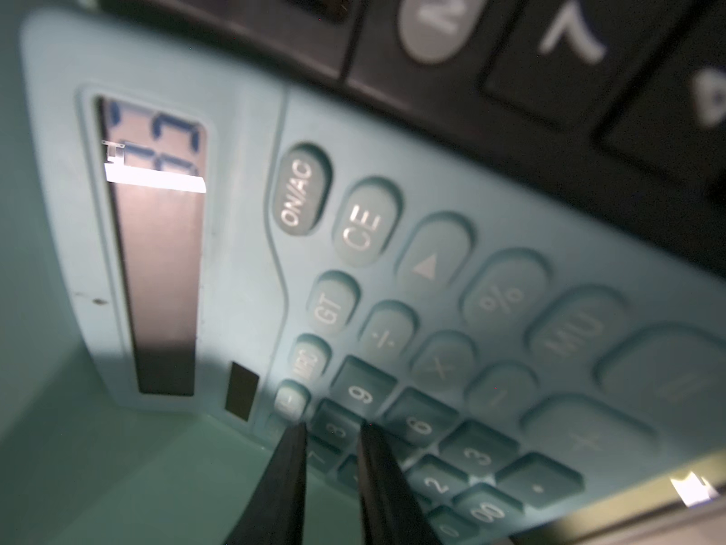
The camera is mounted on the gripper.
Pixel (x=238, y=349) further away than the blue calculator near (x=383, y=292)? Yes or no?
Yes.

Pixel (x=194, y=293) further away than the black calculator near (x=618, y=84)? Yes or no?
Yes.

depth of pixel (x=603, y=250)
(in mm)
56 mm.

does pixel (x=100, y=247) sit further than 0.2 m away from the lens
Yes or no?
No.

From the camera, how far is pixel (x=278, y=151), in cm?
5.7 cm.

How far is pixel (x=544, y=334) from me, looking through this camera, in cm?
6.4 cm.

